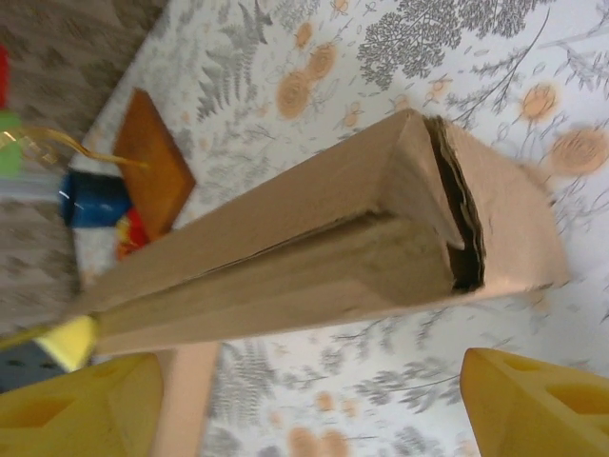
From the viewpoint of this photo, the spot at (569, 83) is 216 millimetres away.
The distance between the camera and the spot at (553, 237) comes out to 202 millimetres.
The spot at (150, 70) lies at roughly 555 millimetres from the camera.
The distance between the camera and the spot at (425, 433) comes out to 272 millimetres.
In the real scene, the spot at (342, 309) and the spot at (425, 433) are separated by 208 millimetres, point to point.
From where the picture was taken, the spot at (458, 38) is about 258 millimetres away.
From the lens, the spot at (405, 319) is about 283 millimetres away.
